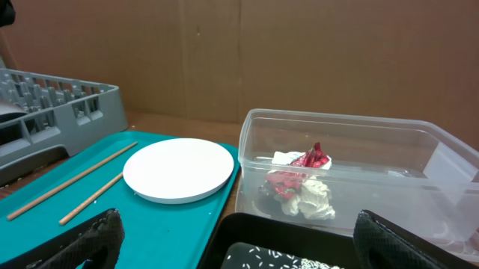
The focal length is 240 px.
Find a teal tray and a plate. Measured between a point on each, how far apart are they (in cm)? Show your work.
Teal tray: pixel (168, 229), depth ≈ 31.9 cm
Plate: pixel (177, 171), depth ≈ 42.9 cm
Offset across the image ≈ 6.1 cm
Depth offset = 42.9 - 31.9 = 11.0 cm
Straight-line distance = sqrt(offset across the image^2 + depth offset^2) = sqrt(6.1^2 + 11.0^2) = 12.6 cm
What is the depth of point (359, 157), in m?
0.449
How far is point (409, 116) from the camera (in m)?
0.539
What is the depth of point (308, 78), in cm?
55.8
